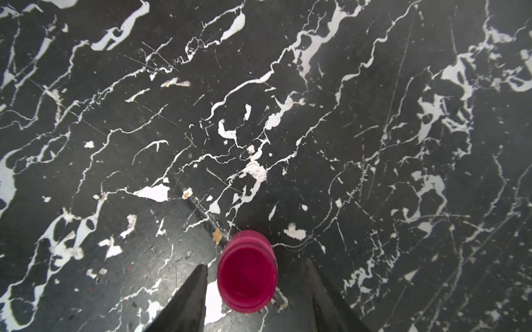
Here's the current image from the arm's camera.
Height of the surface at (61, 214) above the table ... 0 cm
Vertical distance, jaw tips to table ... 3 cm
